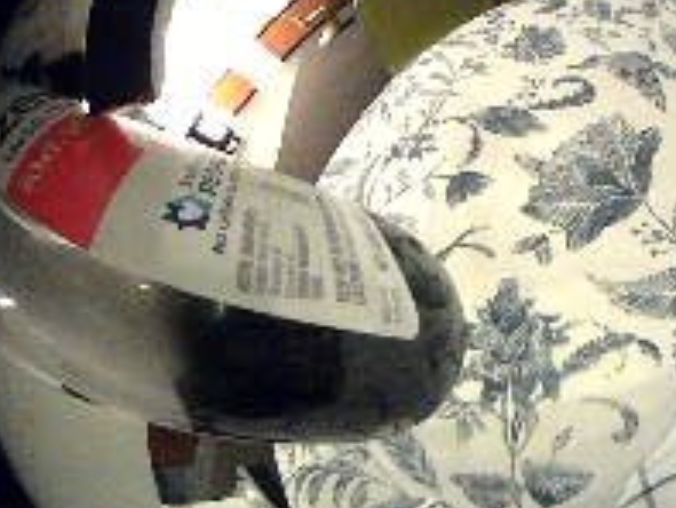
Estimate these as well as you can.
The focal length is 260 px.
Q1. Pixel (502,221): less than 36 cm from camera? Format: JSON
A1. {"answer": true}

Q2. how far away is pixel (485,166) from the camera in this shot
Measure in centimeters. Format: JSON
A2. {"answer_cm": 17.5}

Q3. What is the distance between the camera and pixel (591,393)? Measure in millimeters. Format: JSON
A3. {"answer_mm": 84}

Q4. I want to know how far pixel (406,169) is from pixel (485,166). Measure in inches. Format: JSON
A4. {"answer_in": 3.1}

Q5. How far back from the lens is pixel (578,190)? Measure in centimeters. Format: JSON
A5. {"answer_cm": 11.8}

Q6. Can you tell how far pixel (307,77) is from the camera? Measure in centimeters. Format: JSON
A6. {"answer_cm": 298.9}

